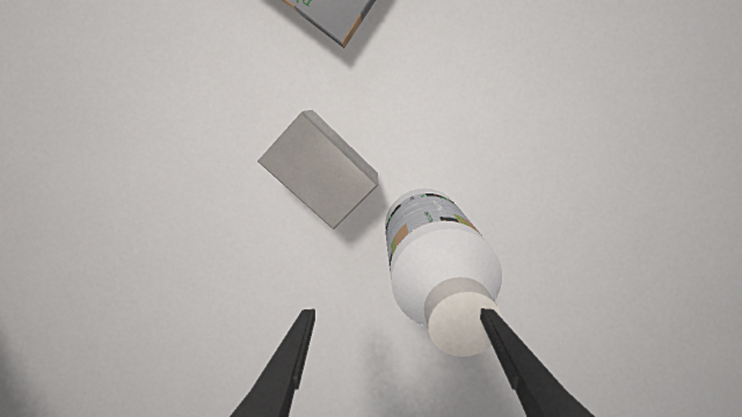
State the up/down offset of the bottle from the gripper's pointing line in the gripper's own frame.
0.8 cm up
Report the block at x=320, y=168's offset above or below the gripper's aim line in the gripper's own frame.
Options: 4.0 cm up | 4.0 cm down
4.0 cm up
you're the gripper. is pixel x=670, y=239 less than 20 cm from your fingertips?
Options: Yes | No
No
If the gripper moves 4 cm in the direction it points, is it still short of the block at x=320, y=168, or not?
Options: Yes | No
Yes
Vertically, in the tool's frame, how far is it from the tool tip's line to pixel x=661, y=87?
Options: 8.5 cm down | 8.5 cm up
8.5 cm up
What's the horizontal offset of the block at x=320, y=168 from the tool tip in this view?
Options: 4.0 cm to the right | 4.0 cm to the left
4.0 cm to the left
